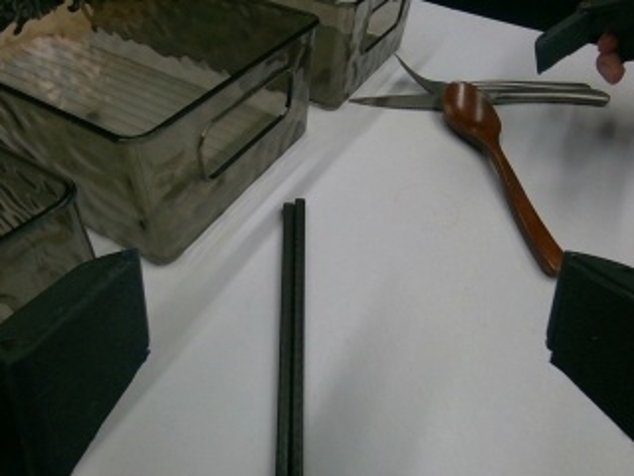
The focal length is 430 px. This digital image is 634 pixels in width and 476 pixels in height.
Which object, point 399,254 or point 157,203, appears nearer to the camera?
point 157,203

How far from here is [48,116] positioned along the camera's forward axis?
0.171 metres

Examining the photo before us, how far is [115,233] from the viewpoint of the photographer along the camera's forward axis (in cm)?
21.2

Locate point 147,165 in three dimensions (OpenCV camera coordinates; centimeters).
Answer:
(-6.7, -2.9, 16.9)

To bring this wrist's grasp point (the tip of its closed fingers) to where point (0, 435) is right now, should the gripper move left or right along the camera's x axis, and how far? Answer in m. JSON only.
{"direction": "left", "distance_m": 0.049}

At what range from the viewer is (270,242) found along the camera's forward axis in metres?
0.234

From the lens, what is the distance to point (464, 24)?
1.502ft

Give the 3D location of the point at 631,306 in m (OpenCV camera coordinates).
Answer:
(0.051, 0.011, 0.071)

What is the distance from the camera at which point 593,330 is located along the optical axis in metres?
0.078

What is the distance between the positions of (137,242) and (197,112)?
72mm

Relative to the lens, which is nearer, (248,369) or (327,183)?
(248,369)

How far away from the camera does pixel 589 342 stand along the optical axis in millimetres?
79

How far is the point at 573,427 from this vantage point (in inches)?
7.22

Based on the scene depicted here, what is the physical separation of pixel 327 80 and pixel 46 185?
0.704 ft

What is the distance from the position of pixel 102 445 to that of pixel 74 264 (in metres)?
0.070

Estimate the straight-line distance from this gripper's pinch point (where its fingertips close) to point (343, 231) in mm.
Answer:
132

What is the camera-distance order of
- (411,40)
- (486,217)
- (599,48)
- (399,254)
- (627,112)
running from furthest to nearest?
(411,40), (627,112), (599,48), (486,217), (399,254)

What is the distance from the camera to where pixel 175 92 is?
321 millimetres

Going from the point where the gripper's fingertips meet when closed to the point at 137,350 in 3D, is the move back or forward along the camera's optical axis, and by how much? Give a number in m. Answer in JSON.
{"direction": "back", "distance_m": 0.029}

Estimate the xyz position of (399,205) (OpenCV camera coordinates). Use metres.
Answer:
(0.050, -0.020, 0.263)

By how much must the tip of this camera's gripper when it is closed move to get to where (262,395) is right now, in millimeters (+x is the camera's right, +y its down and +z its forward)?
(-30, 58, 65)

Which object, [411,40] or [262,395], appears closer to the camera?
[262,395]

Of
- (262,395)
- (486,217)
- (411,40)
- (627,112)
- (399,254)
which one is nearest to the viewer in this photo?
(262,395)

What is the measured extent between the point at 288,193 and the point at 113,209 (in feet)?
0.330

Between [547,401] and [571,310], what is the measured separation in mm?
134

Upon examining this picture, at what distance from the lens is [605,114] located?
363mm

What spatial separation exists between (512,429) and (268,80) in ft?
0.650
